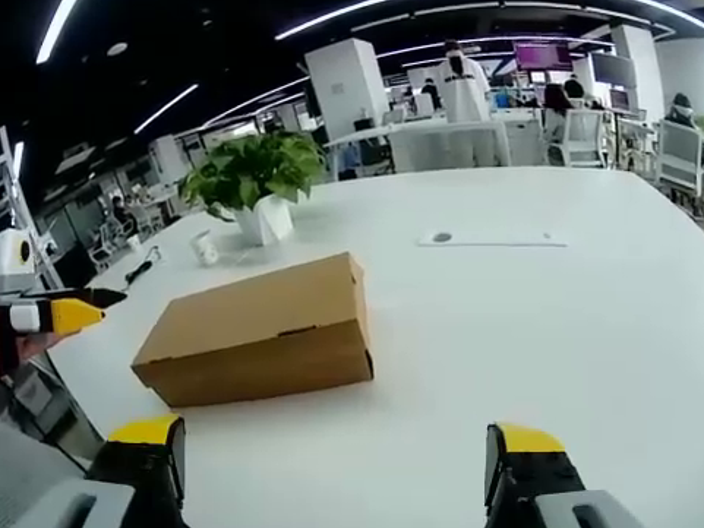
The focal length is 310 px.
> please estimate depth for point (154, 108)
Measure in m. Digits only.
4.511
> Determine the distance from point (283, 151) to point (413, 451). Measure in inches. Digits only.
27.2
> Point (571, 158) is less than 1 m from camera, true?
no
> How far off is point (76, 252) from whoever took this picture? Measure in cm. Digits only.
186.6
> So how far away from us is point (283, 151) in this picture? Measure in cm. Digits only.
71.3
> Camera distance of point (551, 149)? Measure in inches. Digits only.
92.5
